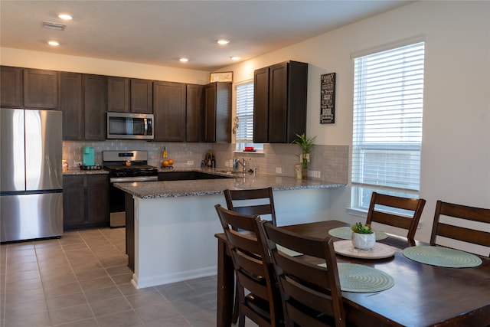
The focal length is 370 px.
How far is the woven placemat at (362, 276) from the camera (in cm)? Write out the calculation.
Edge pixels: (338, 276), (394, 282)
Actual span ≈ 24.3 cm
Span in the image = √((394 − 338)² + (282 − 276)²) = 56 px
Depth = focal length × actual span / span in the image = 370 × 24.3 / 56 = 160.6 cm
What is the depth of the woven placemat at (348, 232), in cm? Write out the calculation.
Edge pixels: (327, 233), (386, 233)
Actual span ≈ 37.8 cm
Span in the image = 386 − 327 = 59 px
Depth = focal length × actual span / span in the image = 370 × 37.8 / 59 = 237.1 cm
